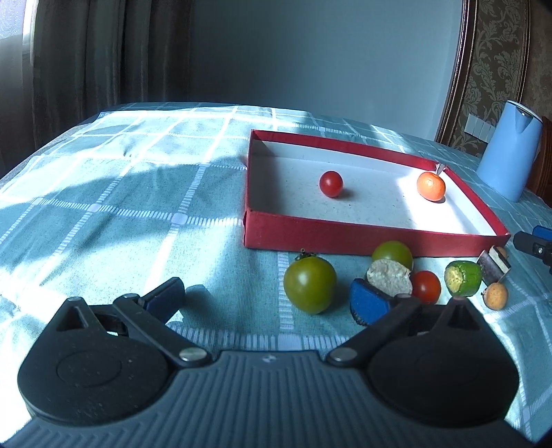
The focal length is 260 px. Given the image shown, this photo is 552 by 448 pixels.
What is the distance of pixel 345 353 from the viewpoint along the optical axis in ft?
0.199

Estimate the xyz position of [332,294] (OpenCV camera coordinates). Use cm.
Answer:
(3.8, 4.6, 14.6)

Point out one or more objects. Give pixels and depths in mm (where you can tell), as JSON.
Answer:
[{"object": "large green tomato", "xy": [309, 284], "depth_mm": 143}, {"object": "orange", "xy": [430, 186], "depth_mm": 298}, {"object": "red cherry tomato", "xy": [330, 183], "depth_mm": 260}, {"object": "blue kettle", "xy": [509, 159]}, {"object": "green chunk", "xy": [464, 277], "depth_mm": 163}, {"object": "small tan fruit", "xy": [496, 298]}]

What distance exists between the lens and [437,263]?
20.7 centimetres

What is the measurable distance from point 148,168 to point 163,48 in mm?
996

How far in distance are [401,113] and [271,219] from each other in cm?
112.7

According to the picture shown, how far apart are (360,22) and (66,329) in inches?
49.69

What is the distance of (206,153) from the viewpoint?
0.327 m

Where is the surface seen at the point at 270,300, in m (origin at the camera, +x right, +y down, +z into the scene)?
(0.001, 0.053, 0.161)

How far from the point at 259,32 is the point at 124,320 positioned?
124.9 centimetres

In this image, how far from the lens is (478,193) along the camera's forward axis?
38.1cm

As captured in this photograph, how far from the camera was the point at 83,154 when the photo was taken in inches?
11.57

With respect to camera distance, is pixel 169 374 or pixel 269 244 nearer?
pixel 169 374

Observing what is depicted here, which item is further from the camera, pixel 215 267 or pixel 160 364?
pixel 215 267

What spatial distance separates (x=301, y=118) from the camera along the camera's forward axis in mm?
545

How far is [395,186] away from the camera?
32.5 centimetres

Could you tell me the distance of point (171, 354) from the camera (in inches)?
2.35

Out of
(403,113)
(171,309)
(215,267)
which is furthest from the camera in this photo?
(403,113)
